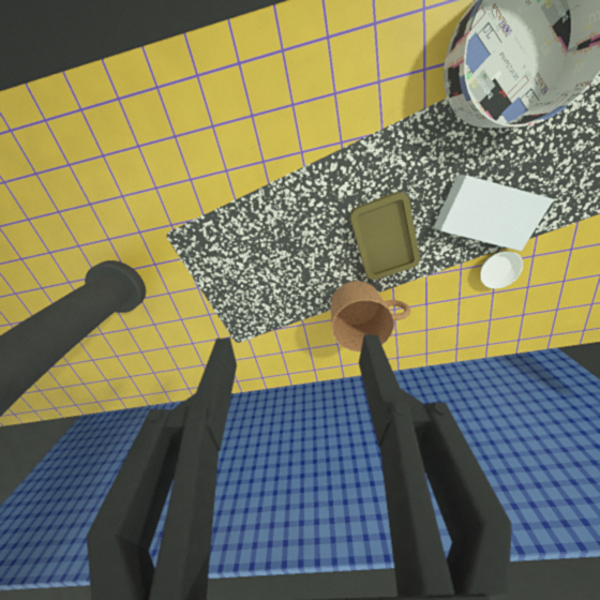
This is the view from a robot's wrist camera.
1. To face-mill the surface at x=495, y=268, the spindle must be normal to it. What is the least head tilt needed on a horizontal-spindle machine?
90 degrees
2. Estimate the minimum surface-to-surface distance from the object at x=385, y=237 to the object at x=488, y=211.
3.1 cm
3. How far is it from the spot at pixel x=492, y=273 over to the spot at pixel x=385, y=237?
18.9 cm
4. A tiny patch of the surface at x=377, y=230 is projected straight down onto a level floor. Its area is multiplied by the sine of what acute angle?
90 degrees
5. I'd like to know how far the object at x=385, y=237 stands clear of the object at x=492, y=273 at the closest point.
9.9 cm
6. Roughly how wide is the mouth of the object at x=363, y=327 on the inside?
8.9 cm
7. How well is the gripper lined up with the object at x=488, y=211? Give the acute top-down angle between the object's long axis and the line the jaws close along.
14 degrees
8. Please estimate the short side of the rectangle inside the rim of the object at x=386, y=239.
6.6 cm
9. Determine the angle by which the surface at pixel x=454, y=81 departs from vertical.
4 degrees
